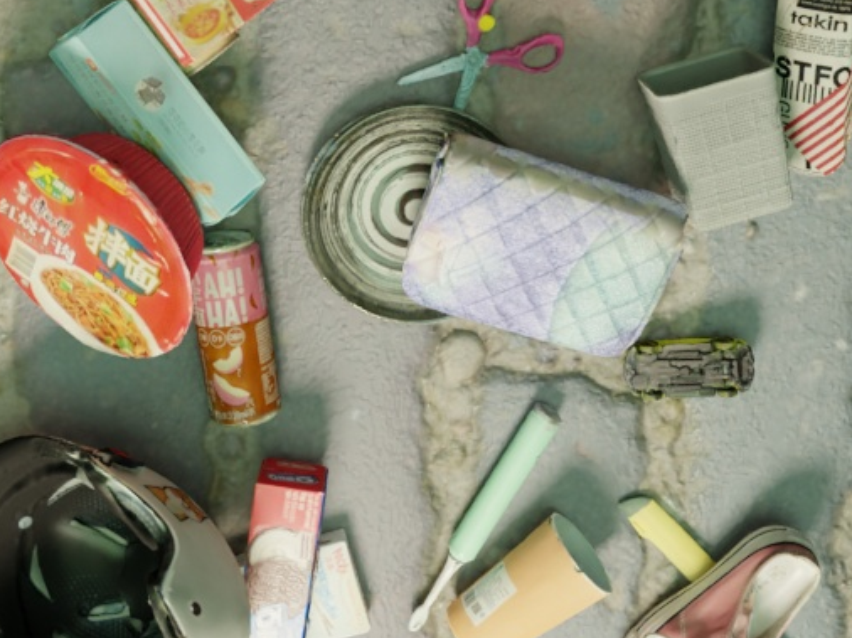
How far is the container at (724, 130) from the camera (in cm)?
117.3
